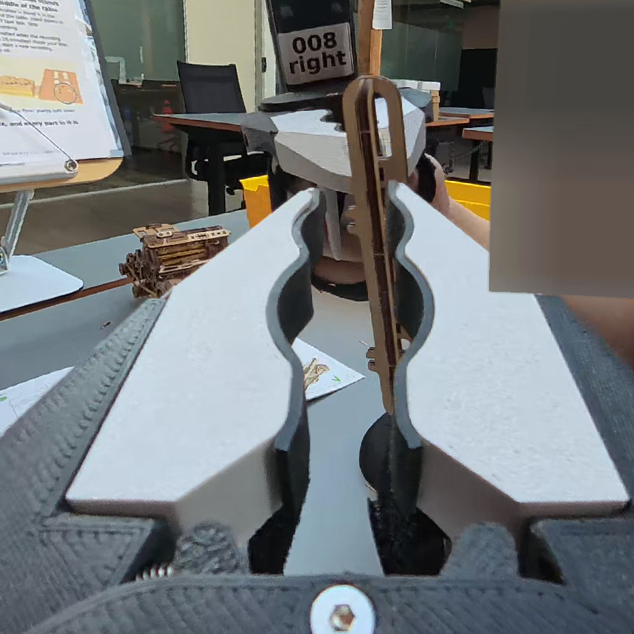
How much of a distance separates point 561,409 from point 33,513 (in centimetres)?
6.7

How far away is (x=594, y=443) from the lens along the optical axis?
0.07m

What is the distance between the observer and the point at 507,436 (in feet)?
0.24

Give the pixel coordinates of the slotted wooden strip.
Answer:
(376,251)

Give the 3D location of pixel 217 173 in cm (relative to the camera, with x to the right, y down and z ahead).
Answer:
(-48.2, -74.9, 276.1)

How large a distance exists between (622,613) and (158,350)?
68 millimetres

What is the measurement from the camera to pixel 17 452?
0.08m

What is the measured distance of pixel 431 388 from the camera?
7.9 cm

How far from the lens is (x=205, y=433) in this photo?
0.08 meters

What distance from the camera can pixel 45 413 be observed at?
0.08m

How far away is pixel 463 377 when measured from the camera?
0.08 meters

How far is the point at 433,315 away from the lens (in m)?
0.09

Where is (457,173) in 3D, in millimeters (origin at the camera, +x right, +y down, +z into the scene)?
(1210, -1220, 4370)
